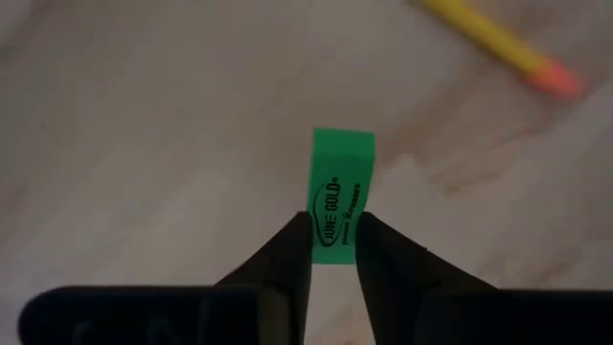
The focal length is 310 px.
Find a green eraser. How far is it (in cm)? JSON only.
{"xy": [343, 148], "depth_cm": 9.1}
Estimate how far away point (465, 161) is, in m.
0.150
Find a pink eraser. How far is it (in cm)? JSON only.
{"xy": [554, 80], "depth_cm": 13.9}
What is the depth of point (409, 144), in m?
0.142
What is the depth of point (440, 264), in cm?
6.8
